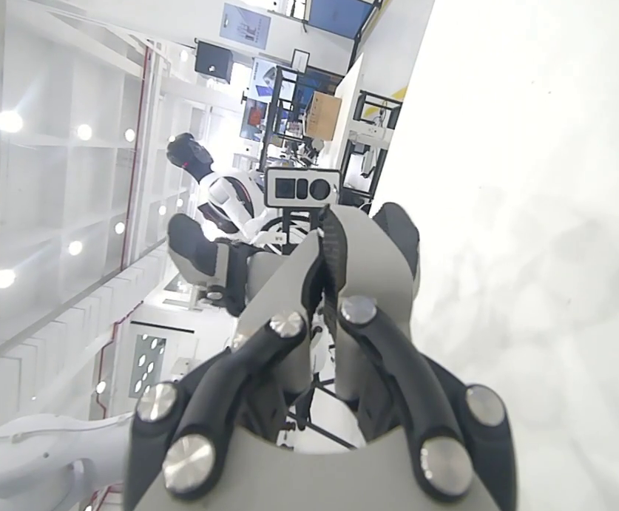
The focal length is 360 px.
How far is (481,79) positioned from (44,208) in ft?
17.12

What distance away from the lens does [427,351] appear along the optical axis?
0.34 meters

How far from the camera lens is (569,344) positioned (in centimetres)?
18.6

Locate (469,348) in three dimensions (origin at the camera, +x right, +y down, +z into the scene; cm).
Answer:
(13.6, 7.6, 27.2)

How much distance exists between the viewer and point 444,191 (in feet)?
1.22

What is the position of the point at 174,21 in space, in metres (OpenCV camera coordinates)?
(-1.430, -2.543, 3.533)

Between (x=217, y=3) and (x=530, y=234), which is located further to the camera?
(x=217, y=3)

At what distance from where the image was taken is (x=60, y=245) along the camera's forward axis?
4602mm

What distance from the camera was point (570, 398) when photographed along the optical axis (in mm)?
180

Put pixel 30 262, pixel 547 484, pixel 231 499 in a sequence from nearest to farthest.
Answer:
pixel 231 499 < pixel 547 484 < pixel 30 262

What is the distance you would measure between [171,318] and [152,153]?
2729 mm

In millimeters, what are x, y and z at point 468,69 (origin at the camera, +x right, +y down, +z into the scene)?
(189, -218, 365)

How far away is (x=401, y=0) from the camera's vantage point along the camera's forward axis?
2.74m

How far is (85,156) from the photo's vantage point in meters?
4.63

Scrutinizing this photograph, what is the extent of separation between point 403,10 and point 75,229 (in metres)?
4.84

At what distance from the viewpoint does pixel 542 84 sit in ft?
0.80

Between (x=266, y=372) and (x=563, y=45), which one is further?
(x=563, y=45)

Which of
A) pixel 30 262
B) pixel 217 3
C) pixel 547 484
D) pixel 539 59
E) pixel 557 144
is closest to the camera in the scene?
pixel 547 484

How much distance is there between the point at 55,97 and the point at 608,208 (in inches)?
208.26

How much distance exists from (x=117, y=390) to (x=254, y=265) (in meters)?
6.61

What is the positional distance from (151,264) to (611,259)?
6436mm

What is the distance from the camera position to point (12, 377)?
4.21m

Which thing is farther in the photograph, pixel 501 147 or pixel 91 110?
pixel 91 110
